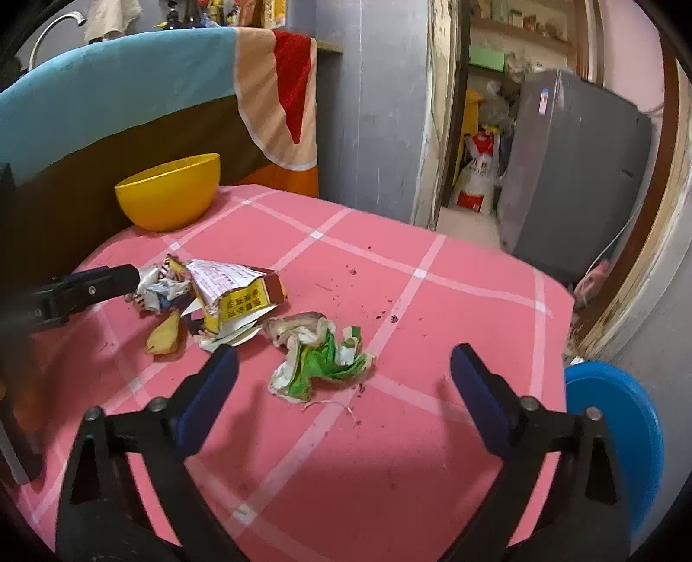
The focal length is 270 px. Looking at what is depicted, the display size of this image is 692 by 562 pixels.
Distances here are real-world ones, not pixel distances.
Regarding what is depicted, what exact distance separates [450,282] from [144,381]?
0.24 meters

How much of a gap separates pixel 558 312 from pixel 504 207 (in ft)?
3.89

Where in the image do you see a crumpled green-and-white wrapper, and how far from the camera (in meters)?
[322,361], 0.123 meters

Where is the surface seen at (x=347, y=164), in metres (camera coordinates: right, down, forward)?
(0.015, -0.284, 0.645)

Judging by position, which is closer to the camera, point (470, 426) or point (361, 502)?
point (361, 502)

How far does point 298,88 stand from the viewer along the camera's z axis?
39.2cm

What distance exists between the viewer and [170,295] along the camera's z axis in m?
0.16

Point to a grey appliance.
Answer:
(571, 172)

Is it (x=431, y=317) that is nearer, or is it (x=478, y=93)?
(x=431, y=317)

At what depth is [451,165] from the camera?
1251mm

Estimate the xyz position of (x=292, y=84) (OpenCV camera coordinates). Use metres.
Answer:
(-0.087, -0.337, 0.376)

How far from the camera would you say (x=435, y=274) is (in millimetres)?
211

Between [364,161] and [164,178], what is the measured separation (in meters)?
0.51

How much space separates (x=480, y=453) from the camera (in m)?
0.10

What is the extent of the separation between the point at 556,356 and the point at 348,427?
0.478 ft

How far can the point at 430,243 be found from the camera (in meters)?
0.24

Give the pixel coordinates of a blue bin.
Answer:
(618, 437)

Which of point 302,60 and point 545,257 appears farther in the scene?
point 545,257

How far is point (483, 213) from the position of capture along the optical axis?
1.34 meters

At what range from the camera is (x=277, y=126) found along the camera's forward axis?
408mm
